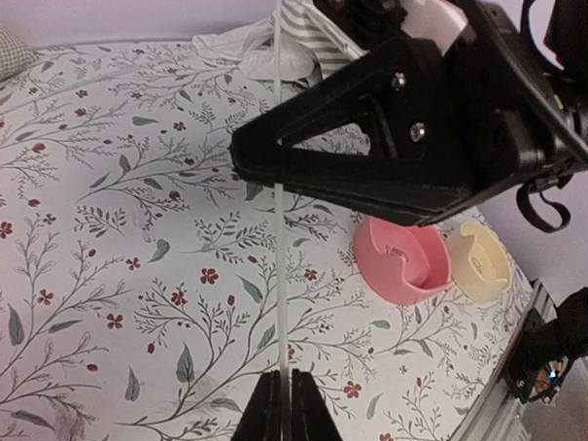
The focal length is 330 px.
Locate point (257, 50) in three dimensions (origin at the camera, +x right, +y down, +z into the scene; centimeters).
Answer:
(-7.0, -32.8, 58.1)

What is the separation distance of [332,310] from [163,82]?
376 mm

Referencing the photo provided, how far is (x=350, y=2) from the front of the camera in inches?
5.61

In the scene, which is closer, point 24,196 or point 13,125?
point 24,196

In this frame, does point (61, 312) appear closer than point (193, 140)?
Yes

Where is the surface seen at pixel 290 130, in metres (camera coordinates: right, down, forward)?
(-0.001, -0.031, 0.113)

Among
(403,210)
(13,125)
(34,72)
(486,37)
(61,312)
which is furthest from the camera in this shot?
(34,72)

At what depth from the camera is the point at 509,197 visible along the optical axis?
1.889ft

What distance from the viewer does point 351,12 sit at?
14.7 cm

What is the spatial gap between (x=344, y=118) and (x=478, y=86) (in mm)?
57

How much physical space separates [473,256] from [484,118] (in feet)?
1.433

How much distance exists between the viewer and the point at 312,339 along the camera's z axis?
292 millimetres

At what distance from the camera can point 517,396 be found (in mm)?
346

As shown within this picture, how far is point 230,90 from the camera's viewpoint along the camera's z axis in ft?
1.537

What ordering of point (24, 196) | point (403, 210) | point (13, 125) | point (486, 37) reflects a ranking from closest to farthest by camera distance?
point (486, 37), point (403, 210), point (24, 196), point (13, 125)

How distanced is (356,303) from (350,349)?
5.3 cm

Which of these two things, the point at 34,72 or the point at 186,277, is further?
the point at 34,72

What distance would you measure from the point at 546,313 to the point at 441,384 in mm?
383

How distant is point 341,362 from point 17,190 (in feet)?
1.154

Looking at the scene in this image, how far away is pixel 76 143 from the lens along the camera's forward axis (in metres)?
0.301

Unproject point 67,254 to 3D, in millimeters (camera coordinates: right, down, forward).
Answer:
(-192, 30, 236)

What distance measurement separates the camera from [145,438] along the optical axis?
185mm

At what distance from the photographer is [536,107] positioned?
7.9 centimetres
